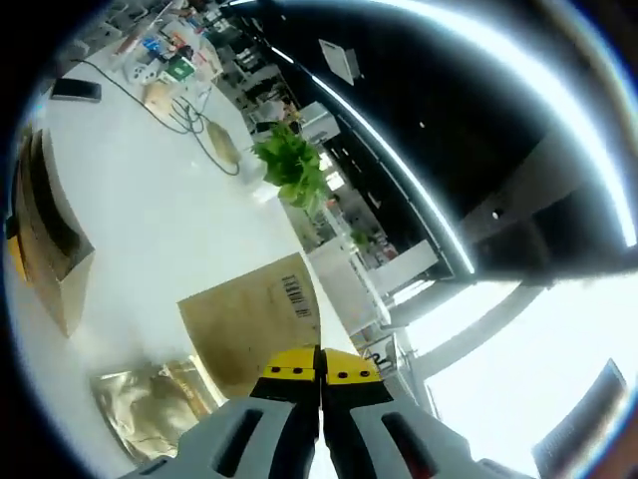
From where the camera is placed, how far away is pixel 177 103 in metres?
0.493

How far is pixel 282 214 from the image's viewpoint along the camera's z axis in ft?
3.485

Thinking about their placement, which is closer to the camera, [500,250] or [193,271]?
[193,271]

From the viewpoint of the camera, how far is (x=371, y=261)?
5.785 metres

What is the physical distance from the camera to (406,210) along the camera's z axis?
537.5cm

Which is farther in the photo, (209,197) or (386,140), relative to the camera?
(386,140)

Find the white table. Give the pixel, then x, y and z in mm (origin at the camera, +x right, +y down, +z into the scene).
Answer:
(159, 219), at (-307, -48, 294)

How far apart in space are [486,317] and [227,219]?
9.810ft

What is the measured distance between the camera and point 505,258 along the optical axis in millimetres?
2471

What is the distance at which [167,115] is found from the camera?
41.2 cm

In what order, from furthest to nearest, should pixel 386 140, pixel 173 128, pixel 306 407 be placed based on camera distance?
pixel 386 140 → pixel 173 128 → pixel 306 407

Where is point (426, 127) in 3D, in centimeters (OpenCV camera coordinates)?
(144.4, -174.3, 254.0)

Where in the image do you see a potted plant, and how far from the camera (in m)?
(291, 165), 0.692 m

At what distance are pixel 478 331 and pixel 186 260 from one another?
9.164ft

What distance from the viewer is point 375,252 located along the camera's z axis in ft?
19.561

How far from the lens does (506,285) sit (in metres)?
2.494

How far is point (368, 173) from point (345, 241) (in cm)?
313.1

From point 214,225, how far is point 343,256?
0.772 meters

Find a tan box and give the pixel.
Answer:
(50,239)

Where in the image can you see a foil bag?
[150, 404]

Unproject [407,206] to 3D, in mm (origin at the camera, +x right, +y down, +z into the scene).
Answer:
(2054, -1021, 5203)
